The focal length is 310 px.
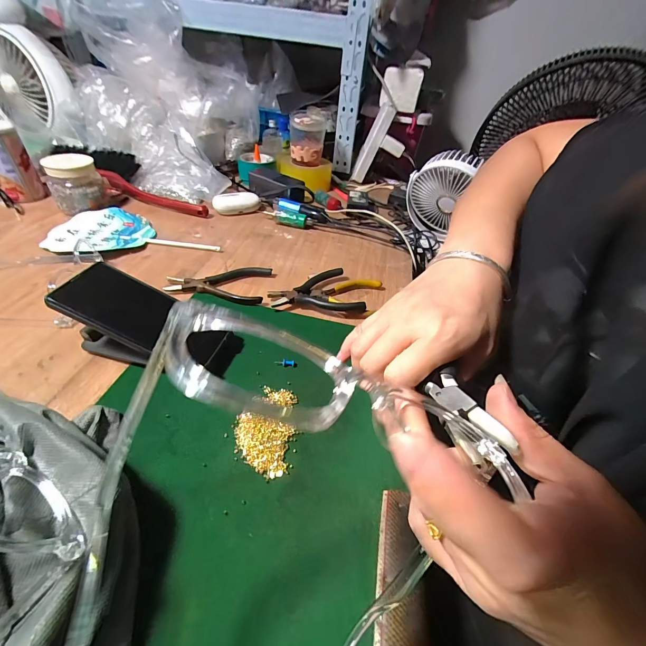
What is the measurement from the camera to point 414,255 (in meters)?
0.57

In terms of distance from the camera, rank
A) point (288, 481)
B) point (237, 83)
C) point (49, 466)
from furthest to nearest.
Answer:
point (237, 83)
point (288, 481)
point (49, 466)

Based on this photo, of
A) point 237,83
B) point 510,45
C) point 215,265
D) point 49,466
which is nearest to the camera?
point 49,466

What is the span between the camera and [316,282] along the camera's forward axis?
46.5 centimetres

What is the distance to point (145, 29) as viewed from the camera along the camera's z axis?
666 millimetres

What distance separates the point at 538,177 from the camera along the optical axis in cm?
25.7

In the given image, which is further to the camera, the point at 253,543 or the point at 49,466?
the point at 253,543

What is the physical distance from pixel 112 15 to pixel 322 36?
451mm

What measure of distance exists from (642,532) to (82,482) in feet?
0.94

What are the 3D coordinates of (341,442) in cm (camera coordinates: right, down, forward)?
(1.8, 11.3, 29.5)

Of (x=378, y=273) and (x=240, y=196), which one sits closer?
(x=378, y=273)

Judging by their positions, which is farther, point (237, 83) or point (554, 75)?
point (237, 83)

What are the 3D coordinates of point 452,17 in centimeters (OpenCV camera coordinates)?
(36.0, -85.1, 86.7)

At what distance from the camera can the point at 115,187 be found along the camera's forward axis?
0.62 m

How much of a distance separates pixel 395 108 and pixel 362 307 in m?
0.58

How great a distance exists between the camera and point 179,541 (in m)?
0.23

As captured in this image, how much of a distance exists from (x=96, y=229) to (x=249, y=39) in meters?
0.54

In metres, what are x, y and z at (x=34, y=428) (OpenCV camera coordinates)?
(-0.196, 0.072, 0.211)

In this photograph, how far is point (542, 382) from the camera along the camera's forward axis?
0.709ft

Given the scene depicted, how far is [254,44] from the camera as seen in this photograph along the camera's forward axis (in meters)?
0.69

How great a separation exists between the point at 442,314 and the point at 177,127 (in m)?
0.63

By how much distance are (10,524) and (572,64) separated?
101.4cm

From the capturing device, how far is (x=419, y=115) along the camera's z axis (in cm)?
78.9
